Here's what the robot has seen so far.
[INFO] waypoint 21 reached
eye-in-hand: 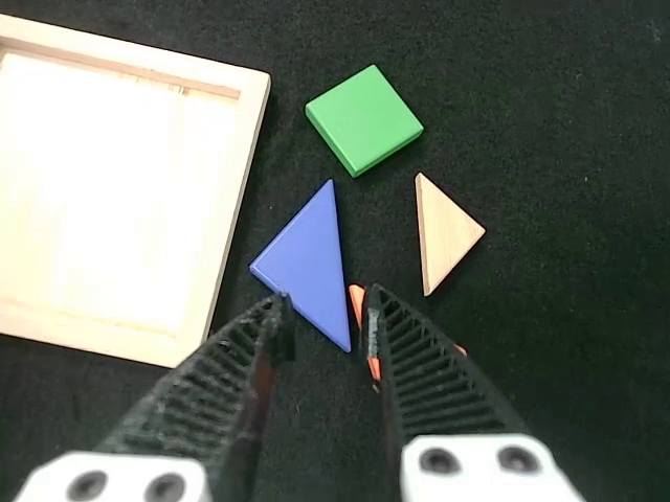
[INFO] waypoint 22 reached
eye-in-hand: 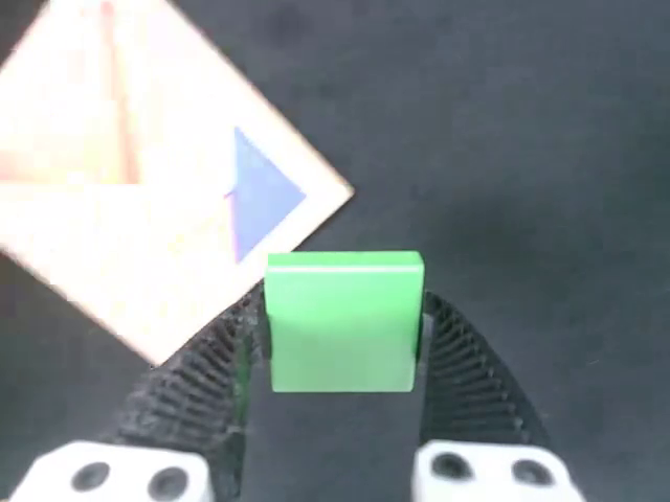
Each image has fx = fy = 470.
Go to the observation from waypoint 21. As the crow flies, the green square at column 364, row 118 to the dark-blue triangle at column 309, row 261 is 63 millimeters.
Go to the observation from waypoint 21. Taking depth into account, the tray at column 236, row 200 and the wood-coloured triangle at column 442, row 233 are 81 millimeters apart.
